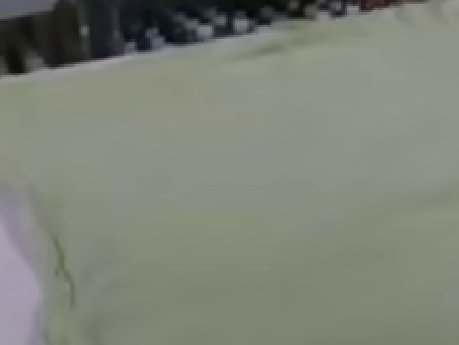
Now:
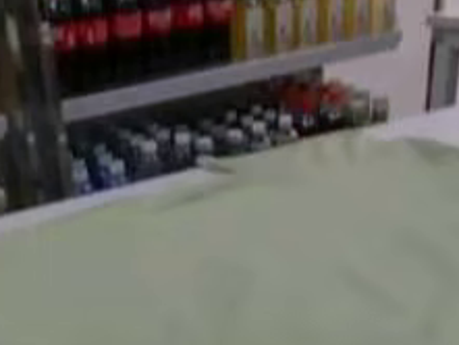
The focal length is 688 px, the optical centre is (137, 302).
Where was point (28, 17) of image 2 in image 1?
out of view
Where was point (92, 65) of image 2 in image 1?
out of view
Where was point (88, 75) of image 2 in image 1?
out of view
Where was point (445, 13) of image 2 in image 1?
out of view
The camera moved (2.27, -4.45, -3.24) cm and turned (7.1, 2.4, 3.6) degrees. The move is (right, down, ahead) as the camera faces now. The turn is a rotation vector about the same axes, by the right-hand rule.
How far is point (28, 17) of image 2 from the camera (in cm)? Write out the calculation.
In image 1: out of view, so can't triangulate
Depth ~ 117.5 cm
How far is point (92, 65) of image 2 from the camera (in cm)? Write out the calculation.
In image 1: out of view, so can't triangulate
Depth ~ 138.7 cm
